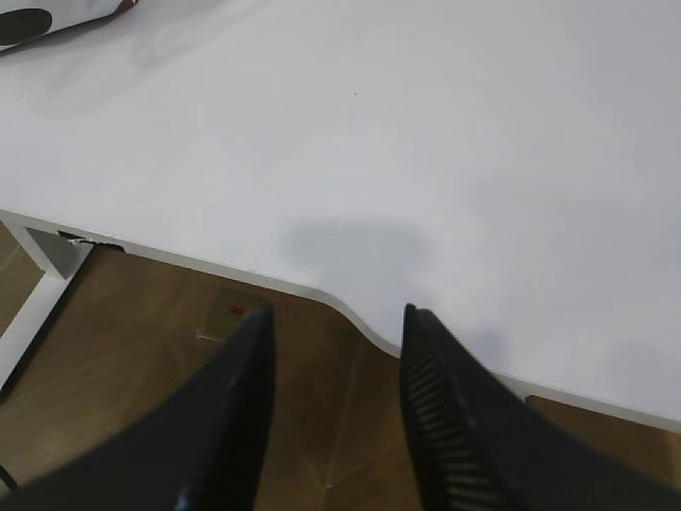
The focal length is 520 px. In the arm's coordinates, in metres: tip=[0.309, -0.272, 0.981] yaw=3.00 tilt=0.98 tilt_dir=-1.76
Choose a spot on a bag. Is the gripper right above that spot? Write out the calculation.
Bag: at (27, 20)
Where the gripper would land: (309, 463)
Offset right in the picture ≈ -0.231 m
Offset up in the picture ≈ 0.334 m
Picture right, in the arm's axes = (cos(yaw), sin(yaw)) = (cos(3.00), sin(3.00)) = (-0.990, 0.141)
Picture up, in the arm's axes = (-sin(yaw), cos(yaw)) = (-0.141, -0.990)
Move = offset right · picture right + offset up · picture up = -0.231 · (-0.990, 0.141) + 0.334 · (-0.141, -0.990) = (0.182, -0.363) m
Goal = tip + move = (0.309, -0.272) + (0.182, -0.363) = (0.491, -0.635) m
Distance to move = √(0.182² + (-0.363)²) = 0.406 m
Lined up (within 0.02 m)? 0.406 ≥ 0.02, so no
